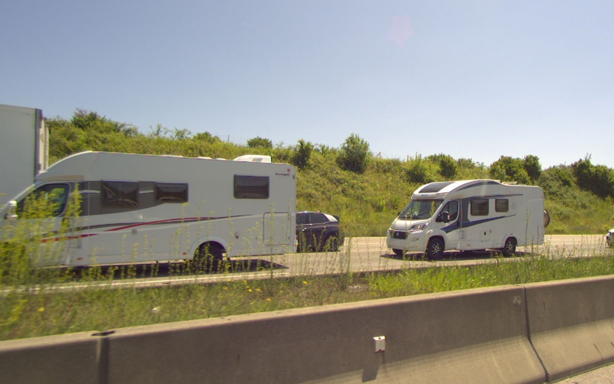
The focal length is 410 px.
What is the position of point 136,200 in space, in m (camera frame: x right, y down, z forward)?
(-3.88, 0.20, 9.55)

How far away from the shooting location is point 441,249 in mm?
13797

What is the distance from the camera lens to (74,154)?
30.3 feet

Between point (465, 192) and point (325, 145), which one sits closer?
point (465, 192)

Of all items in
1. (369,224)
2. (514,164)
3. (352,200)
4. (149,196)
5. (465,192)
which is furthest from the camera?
(514,164)

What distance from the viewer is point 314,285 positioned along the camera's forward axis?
3.89 m

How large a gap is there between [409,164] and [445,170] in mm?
6248

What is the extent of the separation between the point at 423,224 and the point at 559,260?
8273 mm

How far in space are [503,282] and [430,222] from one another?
996cm

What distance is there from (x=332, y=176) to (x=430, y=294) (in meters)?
31.5

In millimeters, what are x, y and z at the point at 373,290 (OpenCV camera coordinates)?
(675, 957, 4060)

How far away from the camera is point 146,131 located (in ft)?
110

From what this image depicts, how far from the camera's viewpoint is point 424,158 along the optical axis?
46.9 metres

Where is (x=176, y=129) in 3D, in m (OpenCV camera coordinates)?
(-11.68, -5.38, 37.61)

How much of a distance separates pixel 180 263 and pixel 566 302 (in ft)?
12.7

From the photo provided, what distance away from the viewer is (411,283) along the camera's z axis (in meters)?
3.89

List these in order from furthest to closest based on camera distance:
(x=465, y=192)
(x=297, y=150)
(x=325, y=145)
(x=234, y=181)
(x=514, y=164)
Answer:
(x=514, y=164) > (x=325, y=145) > (x=297, y=150) > (x=465, y=192) > (x=234, y=181)

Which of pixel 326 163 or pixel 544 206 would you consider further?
pixel 326 163

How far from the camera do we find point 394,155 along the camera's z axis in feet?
140

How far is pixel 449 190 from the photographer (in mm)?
14181

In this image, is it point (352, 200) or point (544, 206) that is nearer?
point (544, 206)

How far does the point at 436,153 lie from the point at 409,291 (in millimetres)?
53049

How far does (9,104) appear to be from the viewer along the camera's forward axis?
442 inches
